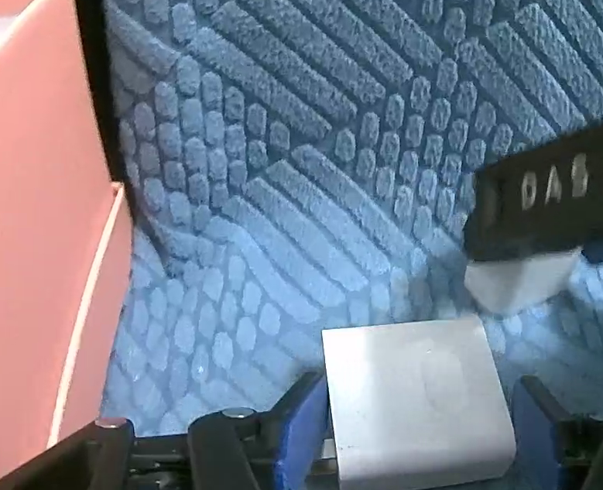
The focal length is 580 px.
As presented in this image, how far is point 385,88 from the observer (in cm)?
20.3

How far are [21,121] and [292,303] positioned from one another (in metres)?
0.123

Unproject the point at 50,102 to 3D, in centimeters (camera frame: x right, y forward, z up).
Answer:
(-7.7, 16.1, 4.2)

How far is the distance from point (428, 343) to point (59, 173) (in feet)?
0.397

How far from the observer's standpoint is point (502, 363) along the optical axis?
0.678ft

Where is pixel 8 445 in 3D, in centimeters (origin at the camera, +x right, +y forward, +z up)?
(-7.9, 13.2, -5.0)

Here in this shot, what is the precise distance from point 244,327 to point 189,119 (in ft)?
0.257

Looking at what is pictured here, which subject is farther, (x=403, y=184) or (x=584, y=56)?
(x=403, y=184)

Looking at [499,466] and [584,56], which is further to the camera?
[584,56]

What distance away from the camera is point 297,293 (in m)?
0.228

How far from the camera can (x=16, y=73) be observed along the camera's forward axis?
0.138 meters

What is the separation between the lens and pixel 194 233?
0.771ft

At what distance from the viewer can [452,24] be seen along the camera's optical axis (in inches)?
7.25

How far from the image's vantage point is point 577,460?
0.093m

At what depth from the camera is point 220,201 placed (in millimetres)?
232

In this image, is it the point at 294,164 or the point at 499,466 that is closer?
the point at 499,466

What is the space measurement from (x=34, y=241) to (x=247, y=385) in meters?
0.089

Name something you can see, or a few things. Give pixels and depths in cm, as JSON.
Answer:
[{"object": "flat white adapter", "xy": [415, 413], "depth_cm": 13.5}]
